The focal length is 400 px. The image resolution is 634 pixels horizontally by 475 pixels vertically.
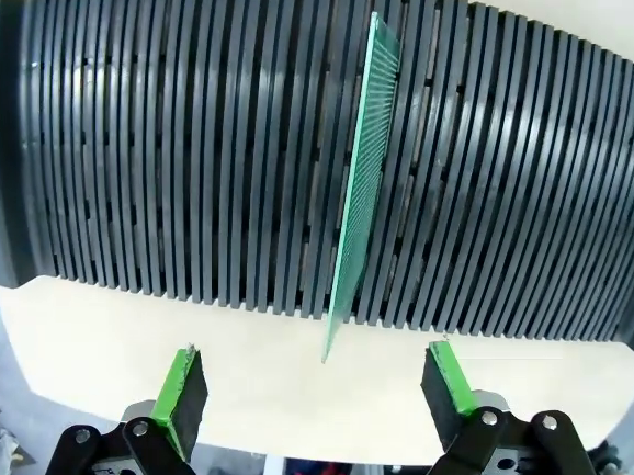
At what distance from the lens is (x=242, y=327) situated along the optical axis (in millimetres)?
239

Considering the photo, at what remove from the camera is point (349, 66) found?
16.8cm

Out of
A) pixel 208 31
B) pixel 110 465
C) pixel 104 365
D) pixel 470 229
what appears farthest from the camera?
pixel 104 365

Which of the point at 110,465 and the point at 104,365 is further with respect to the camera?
the point at 104,365

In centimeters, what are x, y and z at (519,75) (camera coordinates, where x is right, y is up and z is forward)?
(9.8, 7.9, 16.4)

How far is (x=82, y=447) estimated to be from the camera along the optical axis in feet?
0.271

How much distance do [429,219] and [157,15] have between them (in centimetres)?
16.8

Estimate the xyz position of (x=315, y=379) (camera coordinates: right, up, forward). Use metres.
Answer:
(-0.001, -0.093, 0.250)

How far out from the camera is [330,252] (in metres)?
0.202

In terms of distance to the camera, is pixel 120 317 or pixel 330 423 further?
pixel 330 423

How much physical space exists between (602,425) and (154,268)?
1.322ft

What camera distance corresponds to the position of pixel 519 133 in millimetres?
174

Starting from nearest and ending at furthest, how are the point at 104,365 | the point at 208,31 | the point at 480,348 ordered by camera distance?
the point at 208,31
the point at 480,348
the point at 104,365

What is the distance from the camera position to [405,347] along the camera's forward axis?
0.236 meters

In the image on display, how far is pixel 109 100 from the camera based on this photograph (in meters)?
0.178

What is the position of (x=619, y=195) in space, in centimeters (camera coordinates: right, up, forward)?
(17.3, 2.5, 18.0)

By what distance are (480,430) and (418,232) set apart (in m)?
0.122

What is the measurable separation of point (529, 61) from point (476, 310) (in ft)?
0.453

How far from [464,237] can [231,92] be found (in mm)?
136

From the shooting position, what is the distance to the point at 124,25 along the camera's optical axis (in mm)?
162

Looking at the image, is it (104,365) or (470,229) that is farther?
(104,365)

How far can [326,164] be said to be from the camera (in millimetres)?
184

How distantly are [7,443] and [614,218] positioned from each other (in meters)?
3.099
